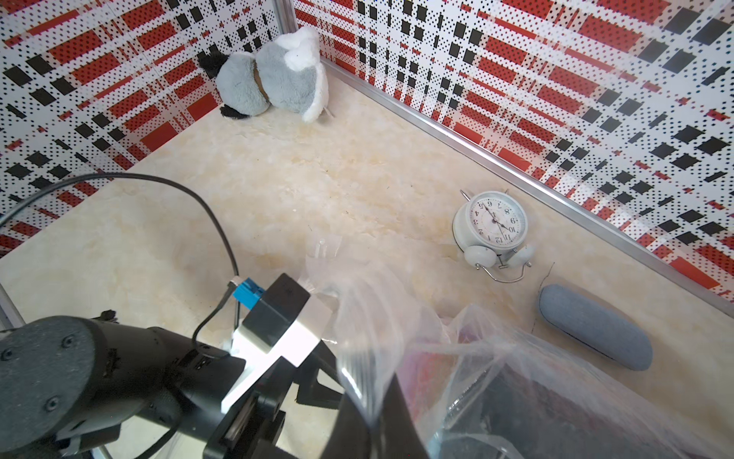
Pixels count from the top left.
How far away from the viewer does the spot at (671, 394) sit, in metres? around 0.380 metres
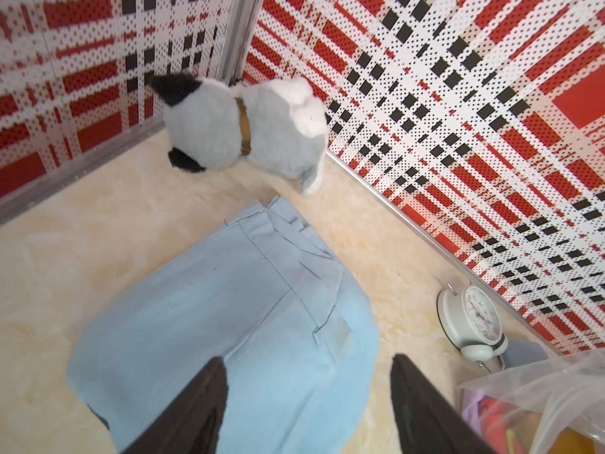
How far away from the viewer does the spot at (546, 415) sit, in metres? around 0.239 metres
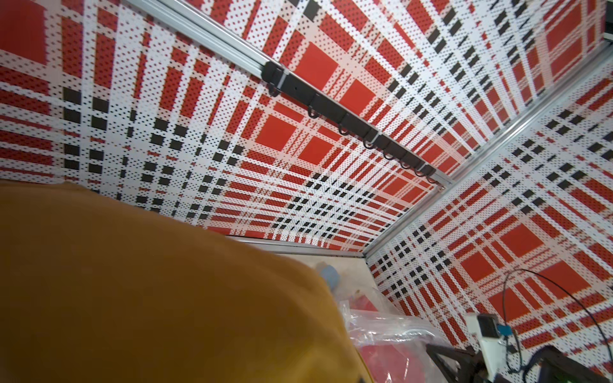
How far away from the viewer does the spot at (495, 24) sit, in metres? around 0.436 metres
